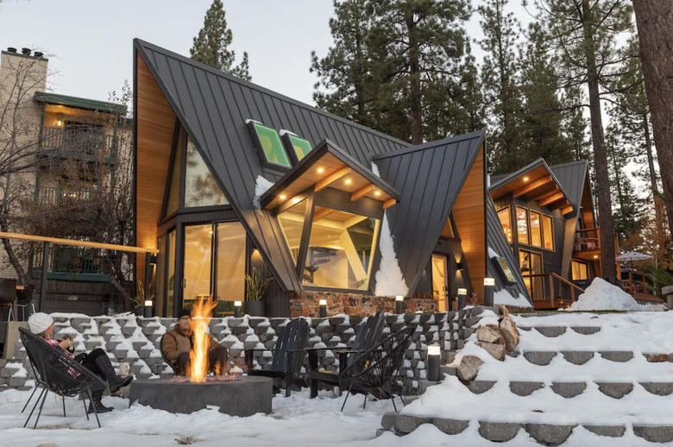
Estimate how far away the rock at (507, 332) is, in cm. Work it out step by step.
Opposite edges: (503, 317), (515, 350)
True size ≈ 29.8 cm
Size in pixels = sqrt((515 - 503)^2 + (350 - 317)^2) = 35 px
Focal length ≈ 570 px
Distance from the camera = focal length * true size / size in pixels = 570 * 29.8 / 35 = 485.3 cm
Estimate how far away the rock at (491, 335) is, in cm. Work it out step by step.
Opposite edges: (476, 336), (504, 339)
True size ≈ 23.7 cm
Size in pixels = sqrt((504 - 476)^2 + (339 - 336)^2) = 28 px
Distance from the camera = focal length * true size / size in pixels = 570 * 23.7 / 28 = 482.5 cm
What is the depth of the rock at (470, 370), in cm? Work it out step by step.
Opposite edges: (474, 355), (461, 380)
True size ≈ 23.0 cm
Size in pixels = sqrt((474 - 461)^2 + (380 - 355)^2) = 28 px
Distance from the camera = focal length * true size / size in pixels = 570 * 23.0 / 28 = 468.2 cm
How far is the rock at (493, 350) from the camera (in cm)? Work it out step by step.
Opposite edges: (476, 343), (506, 353)
True size ≈ 26.4 cm
Size in pixels = sqrt((506 - 476)^2 + (353 - 343)^2) = 32 px
Distance from the camera = focal length * true size / size in pixels = 570 * 26.4 / 32 = 470.2 cm
